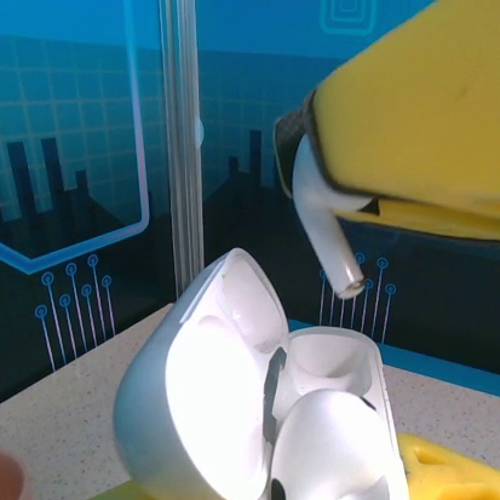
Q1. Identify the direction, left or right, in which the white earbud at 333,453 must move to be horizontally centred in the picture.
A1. left

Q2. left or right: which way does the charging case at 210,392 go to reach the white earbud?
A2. right

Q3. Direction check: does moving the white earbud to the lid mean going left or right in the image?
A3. left

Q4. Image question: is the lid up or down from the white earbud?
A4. up

